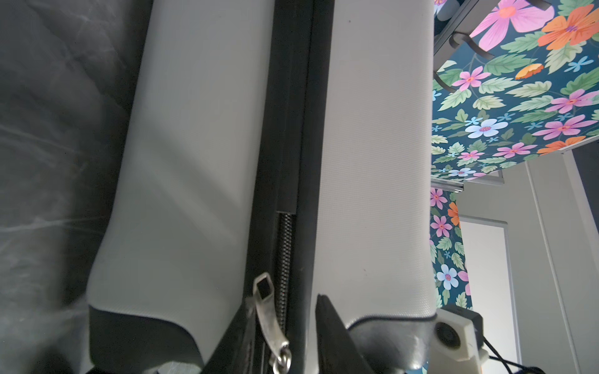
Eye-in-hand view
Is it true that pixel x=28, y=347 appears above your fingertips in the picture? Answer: No.
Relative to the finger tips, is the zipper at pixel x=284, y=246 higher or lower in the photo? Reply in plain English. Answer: In the photo, the zipper at pixel x=284, y=246 appears higher than the finger tips.
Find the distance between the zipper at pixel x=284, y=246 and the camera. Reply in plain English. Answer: 103 mm, roughly.
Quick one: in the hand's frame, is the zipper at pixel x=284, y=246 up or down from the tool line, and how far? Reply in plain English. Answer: Shift 17 mm up to line up.
